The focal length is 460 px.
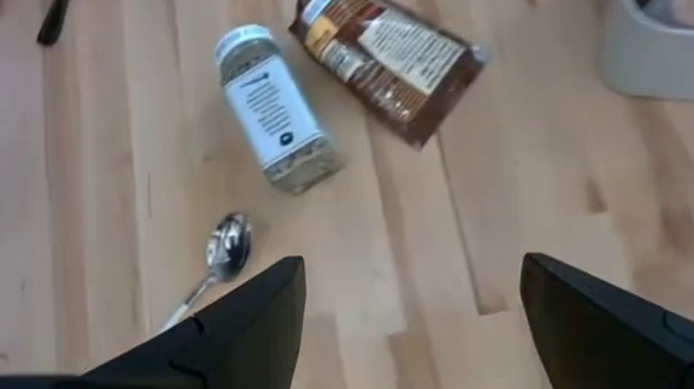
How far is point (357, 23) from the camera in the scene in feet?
0.99

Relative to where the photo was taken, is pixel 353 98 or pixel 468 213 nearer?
pixel 468 213

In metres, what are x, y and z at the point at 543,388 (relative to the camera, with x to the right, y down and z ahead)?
(0.111, 0.109, 0.250)

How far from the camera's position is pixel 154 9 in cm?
38.4

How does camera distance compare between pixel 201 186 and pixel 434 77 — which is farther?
pixel 201 186

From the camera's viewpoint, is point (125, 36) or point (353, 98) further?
point (125, 36)

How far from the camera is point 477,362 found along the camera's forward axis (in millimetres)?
263

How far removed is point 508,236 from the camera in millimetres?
274

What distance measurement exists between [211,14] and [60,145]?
156 mm

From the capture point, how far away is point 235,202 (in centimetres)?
32.6

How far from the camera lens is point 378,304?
0.935ft

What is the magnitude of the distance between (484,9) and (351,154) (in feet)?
0.44

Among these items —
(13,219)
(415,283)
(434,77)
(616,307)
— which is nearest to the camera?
(616,307)

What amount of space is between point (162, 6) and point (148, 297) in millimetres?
229

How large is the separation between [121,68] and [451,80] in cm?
25.9

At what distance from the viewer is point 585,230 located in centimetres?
26.2

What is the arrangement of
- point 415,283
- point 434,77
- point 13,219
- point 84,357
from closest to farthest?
point 415,283 < point 434,77 < point 84,357 < point 13,219

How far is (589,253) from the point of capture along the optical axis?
0.850 feet

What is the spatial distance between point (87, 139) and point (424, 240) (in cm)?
27.2

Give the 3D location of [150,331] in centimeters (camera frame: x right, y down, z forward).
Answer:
(-13.3, 9.3, 32.1)

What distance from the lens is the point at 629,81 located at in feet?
0.85

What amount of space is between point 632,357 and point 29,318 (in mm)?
399

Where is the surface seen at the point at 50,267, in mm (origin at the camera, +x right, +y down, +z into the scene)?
(-218, 54, 354)
